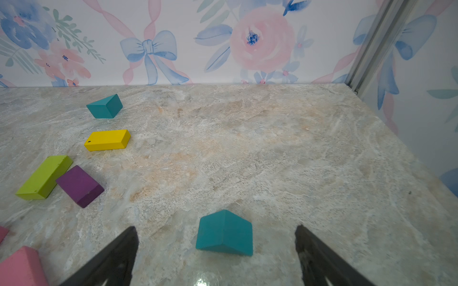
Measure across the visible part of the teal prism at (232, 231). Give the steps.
True span: about 5.6 cm
Opposite edges: (198, 228), (252, 234)
Span in pixels = sqrt((252 - 198)^2 + (234 - 228)^2) = 54 px
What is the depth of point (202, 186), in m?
0.21
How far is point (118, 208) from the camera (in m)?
0.20
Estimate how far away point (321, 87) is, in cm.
37.0
